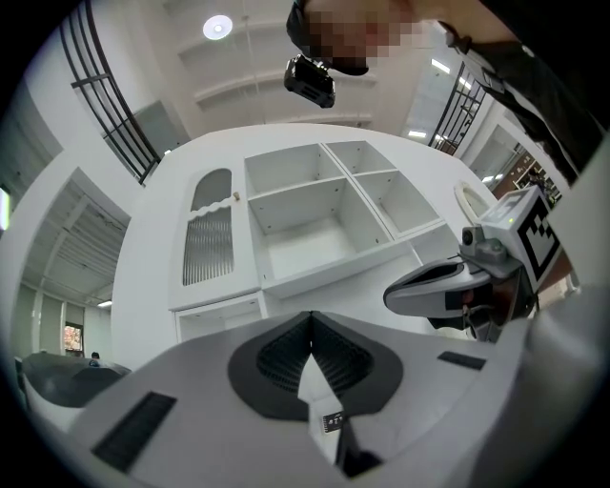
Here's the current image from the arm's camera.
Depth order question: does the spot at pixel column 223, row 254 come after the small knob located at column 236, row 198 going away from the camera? no
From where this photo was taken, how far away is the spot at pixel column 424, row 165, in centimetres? around 102 centimetres
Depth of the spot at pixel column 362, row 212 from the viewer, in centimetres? around 50 centimetres
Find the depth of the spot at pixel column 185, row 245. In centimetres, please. around 40 centimetres
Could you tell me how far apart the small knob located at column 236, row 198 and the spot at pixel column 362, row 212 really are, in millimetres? around 453 millimetres
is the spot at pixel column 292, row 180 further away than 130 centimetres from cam no
